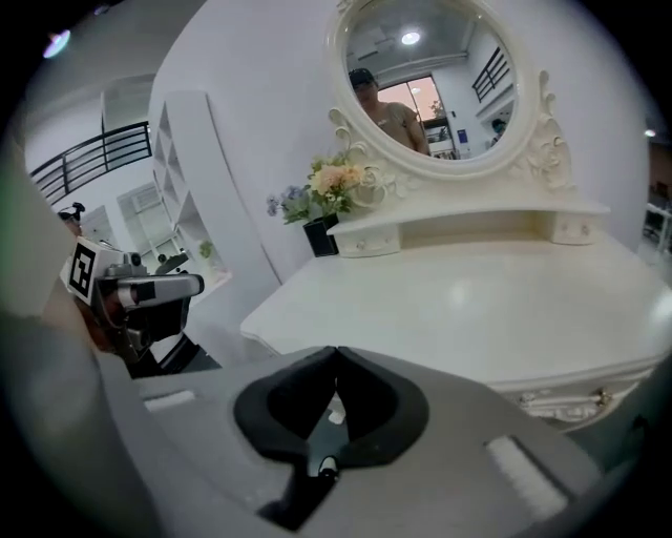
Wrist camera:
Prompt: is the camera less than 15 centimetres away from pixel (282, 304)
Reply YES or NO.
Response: NO.

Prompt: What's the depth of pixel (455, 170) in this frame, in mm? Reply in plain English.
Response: Relative to the camera, pixel (455, 170) sits at a depth of 283 millimetres.

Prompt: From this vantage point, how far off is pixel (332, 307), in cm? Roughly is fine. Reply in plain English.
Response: In camera coordinates, pixel (332, 307) has a depth of 29 centimetres.

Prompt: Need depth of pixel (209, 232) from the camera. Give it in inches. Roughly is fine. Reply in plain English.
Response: From the viewpoint of this photo, pixel (209, 232) is 27 inches away.

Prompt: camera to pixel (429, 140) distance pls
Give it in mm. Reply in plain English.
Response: The range from the camera to pixel (429, 140) is 295 millimetres.

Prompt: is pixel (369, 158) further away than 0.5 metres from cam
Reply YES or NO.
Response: NO.

